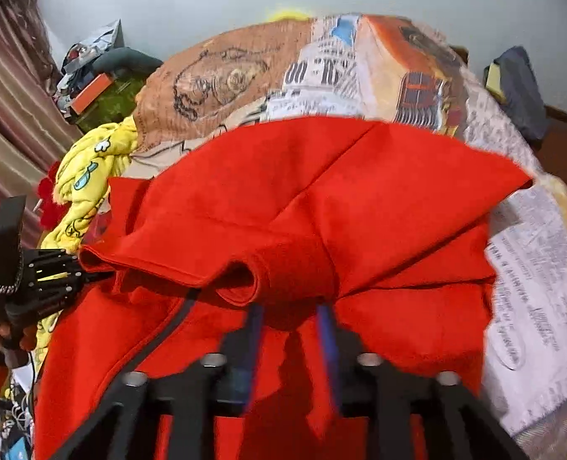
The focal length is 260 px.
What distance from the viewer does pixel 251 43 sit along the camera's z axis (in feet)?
1.679

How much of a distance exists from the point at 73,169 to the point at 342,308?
673 millimetres

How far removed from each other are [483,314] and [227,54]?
2.168 feet

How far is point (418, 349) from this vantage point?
115 millimetres

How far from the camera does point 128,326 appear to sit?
0.537 ft

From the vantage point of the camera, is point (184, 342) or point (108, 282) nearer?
point (184, 342)

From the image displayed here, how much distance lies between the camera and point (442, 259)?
0.446ft

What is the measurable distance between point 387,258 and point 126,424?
5.75 inches

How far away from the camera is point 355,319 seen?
0.461ft

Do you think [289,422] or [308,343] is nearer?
[289,422]

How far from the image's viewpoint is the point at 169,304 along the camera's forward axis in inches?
7.68

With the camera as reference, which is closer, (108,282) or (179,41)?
(108,282)

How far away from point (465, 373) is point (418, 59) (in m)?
0.509

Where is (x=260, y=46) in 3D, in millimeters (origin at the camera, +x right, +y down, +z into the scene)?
(-58, -445, 505)

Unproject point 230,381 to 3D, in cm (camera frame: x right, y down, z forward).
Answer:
(-1.7, 4.8, 7.1)

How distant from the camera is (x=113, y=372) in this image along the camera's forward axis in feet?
0.424

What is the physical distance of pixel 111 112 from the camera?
3.771 ft
